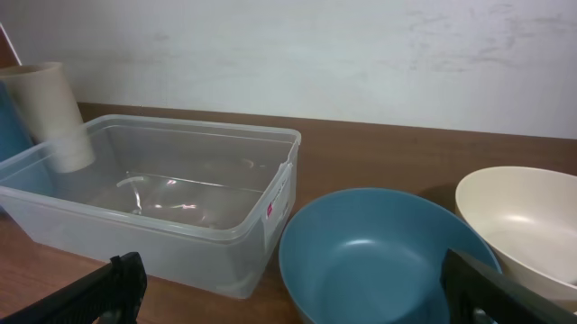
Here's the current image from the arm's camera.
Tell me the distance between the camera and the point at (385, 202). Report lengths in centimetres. about 30.4 cm
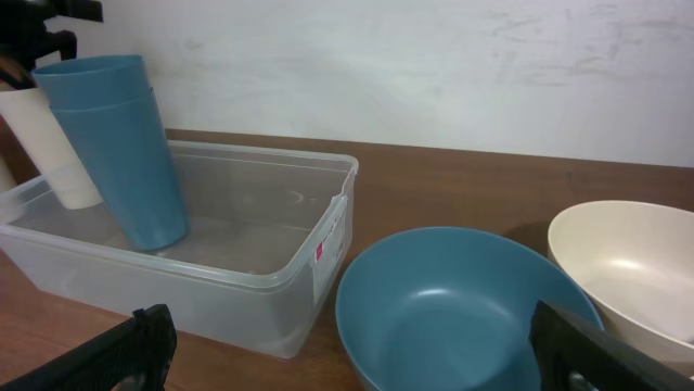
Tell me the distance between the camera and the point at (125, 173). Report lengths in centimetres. about 34.6 cm
